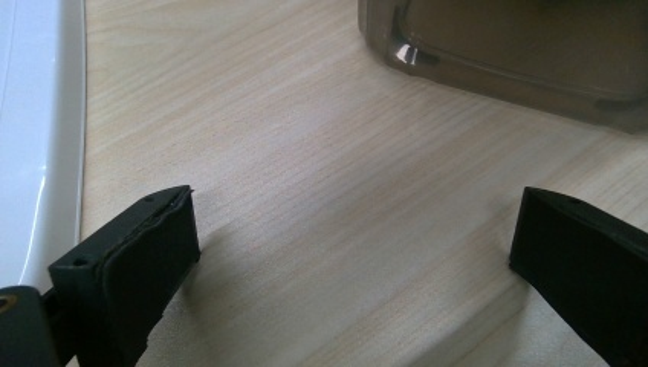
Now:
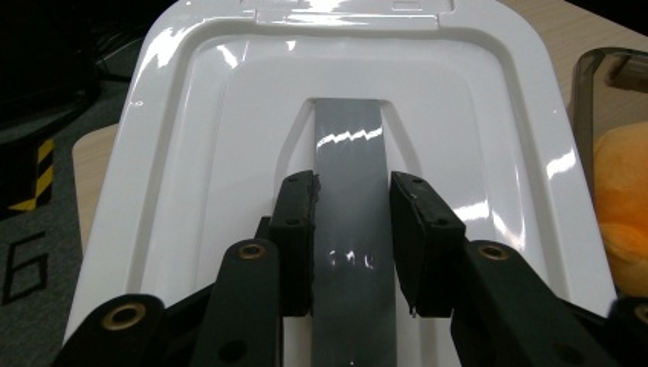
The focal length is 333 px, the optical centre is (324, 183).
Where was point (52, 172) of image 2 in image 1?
out of view
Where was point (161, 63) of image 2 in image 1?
out of view
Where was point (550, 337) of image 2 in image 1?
on the gripper
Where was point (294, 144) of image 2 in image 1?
out of view
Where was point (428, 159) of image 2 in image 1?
out of view
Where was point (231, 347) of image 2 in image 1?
on the gripper
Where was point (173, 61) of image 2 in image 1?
out of view
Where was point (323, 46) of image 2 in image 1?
out of view
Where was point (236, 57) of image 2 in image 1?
out of view
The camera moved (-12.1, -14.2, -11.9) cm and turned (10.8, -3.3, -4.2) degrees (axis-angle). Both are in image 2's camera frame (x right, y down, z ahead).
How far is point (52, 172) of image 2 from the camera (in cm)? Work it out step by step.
Match in image 1: out of view, so can't triangulate
Estimated depth: about 120.1 cm
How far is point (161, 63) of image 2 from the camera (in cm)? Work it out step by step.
Match in image 1: out of view, so can't triangulate
Estimated depth: about 13.4 cm
